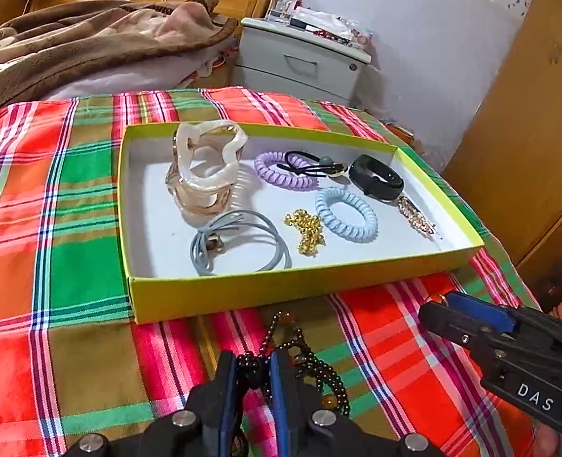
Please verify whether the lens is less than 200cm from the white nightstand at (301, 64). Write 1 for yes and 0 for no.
1
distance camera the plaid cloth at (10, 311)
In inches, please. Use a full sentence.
Along the camera's viewing axis, the plaid cloth at (10, 311) is 4.1in out.
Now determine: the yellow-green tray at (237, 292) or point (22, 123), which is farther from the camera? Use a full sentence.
Seen from the camera, of the yellow-green tray at (237, 292) and point (22, 123) the further one is point (22, 123).
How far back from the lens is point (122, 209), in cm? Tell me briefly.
From the lens, point (122, 209) is about 13.9cm away.
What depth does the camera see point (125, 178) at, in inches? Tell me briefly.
Measured from the camera, point (125, 178) is 6.8in away.
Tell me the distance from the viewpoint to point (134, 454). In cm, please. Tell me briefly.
Along the camera's viewing axis, point (134, 454) is 5.4cm out.
